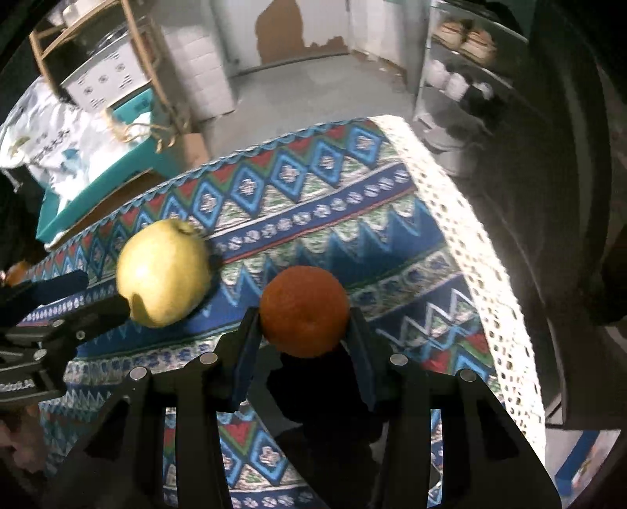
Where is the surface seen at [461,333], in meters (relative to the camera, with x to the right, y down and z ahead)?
(0.104, 0.053, 0.128)

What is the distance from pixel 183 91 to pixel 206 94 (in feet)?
0.334

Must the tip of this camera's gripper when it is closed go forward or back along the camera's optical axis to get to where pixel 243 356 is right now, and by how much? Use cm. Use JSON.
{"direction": "back", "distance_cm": 4.7}

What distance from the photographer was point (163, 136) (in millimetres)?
344

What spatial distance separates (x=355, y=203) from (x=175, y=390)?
16.9 cm

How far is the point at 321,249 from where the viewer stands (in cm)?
17.9

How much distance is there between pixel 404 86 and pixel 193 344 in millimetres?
1335

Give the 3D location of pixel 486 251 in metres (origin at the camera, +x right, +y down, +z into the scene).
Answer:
(0.133, -0.001, 0.139)

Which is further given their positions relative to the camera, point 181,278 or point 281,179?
point 281,179

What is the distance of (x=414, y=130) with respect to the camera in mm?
765

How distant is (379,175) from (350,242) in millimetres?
60

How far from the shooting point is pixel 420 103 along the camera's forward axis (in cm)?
72.0

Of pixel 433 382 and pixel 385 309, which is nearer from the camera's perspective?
pixel 433 382

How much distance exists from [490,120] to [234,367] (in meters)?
0.806

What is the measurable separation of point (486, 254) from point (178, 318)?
0.225 metres

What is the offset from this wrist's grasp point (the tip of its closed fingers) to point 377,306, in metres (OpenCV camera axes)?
(0.048, -0.001, 0.023)

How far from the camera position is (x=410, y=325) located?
141 millimetres

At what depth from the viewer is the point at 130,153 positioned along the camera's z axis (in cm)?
29.9

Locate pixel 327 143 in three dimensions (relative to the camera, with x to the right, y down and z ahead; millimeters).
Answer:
(22, -98, 199)

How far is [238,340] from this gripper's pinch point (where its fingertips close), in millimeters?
47

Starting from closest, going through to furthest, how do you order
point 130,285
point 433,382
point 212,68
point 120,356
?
point 433,382 → point 130,285 → point 120,356 → point 212,68

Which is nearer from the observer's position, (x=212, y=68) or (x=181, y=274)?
(x=181, y=274)

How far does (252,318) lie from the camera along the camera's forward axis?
0.106 metres

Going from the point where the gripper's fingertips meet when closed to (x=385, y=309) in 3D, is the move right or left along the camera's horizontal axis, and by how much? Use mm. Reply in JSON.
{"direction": "right", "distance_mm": 53}

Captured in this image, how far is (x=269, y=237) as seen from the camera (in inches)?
7.45

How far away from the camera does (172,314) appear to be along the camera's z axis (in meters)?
0.142

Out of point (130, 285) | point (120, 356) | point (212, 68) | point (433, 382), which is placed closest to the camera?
point (433, 382)
